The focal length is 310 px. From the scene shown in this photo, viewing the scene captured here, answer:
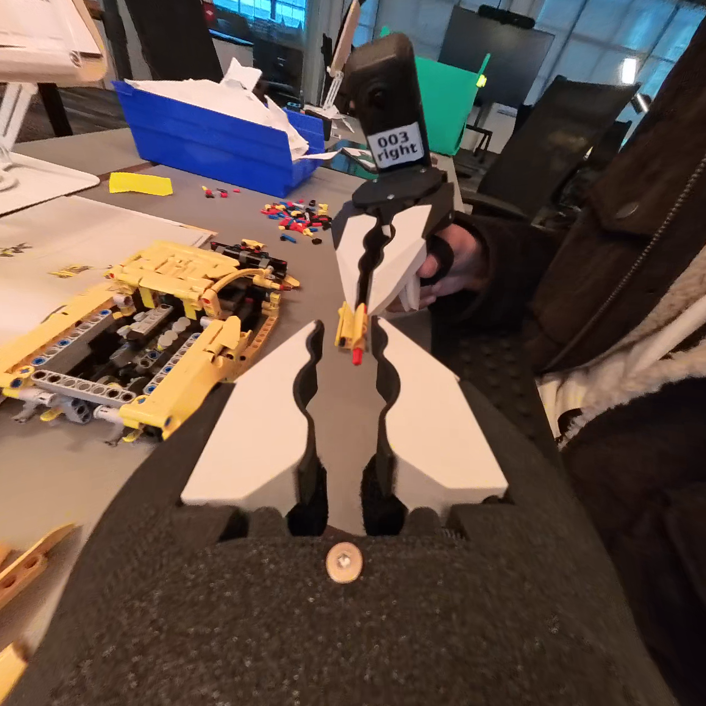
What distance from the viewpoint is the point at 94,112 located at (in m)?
2.823

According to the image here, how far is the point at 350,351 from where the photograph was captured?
0.293 meters

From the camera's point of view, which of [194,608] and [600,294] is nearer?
[194,608]

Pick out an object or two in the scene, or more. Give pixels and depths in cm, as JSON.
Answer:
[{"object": "blue bin", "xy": [216, 140], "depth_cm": 48.5}, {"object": "part-built yellow car model", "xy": [146, 321], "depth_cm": 20.2}]

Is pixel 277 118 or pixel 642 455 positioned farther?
pixel 277 118

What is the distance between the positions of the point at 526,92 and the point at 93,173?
6232 mm

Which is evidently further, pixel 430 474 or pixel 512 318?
pixel 512 318

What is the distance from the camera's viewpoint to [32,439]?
0.180 meters

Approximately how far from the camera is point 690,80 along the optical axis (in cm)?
22.4

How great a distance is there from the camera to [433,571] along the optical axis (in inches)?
1.94

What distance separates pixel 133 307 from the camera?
22.4 centimetres

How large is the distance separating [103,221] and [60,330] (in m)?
0.259

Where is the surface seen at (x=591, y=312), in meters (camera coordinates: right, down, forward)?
(0.210, -0.036, 0.269)

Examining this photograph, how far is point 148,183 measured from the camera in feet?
1.512

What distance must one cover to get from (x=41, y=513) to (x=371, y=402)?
205mm

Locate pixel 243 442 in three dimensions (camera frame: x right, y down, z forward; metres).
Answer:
(-0.027, 0.022, 0.075)

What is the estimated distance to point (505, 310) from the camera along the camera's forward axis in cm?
33.6

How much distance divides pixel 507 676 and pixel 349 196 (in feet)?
2.244
